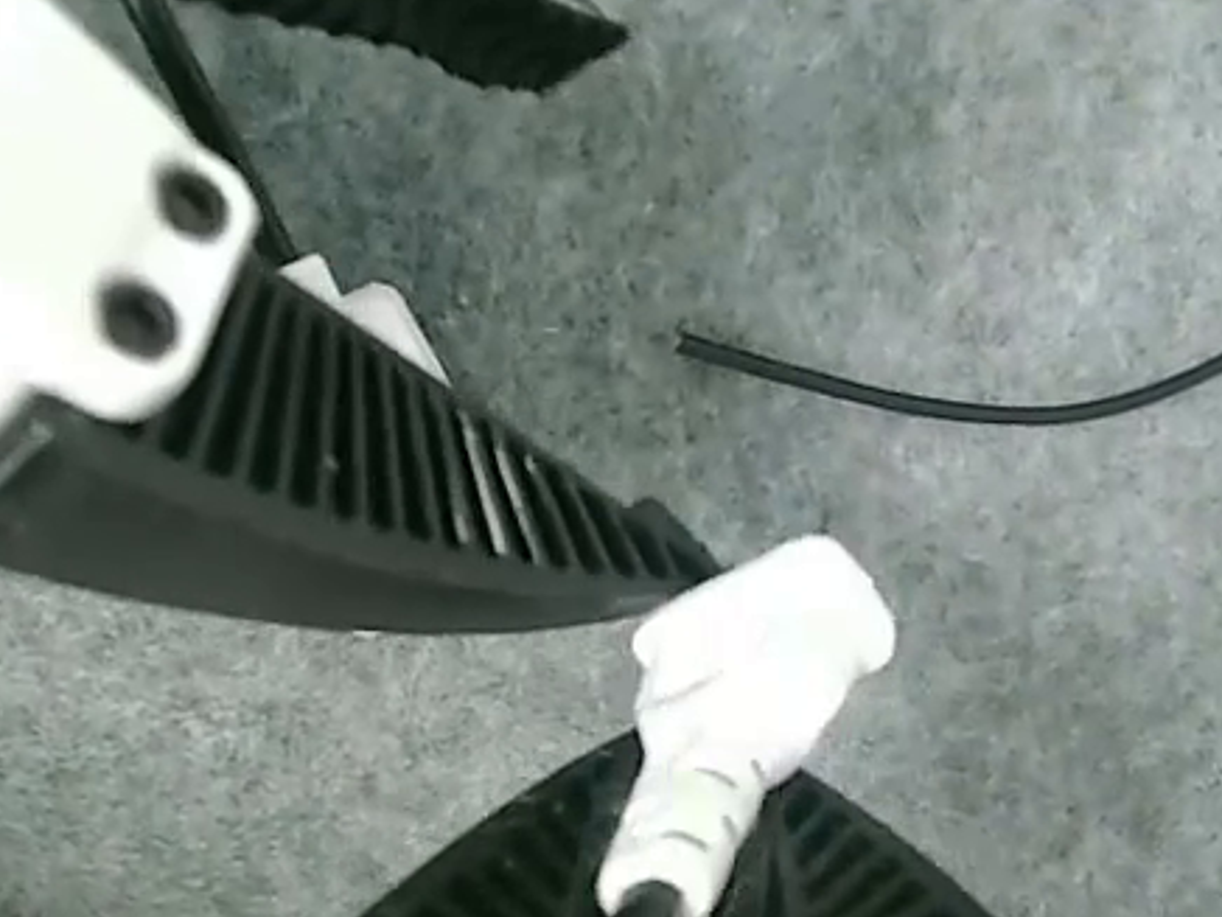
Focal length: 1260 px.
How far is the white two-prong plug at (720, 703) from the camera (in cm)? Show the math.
True span ≈ 4.0 cm
Edges: (599, 873), (836, 542)
Apparent span = √((836 - 599)² + (873 - 542)²) = 407 px
Depth = focal length × true span / apparent span = 1260 × 4.0 / 407 = 12.4 cm
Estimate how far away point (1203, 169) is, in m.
0.232
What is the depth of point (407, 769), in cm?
22.6
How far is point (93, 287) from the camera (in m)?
0.081
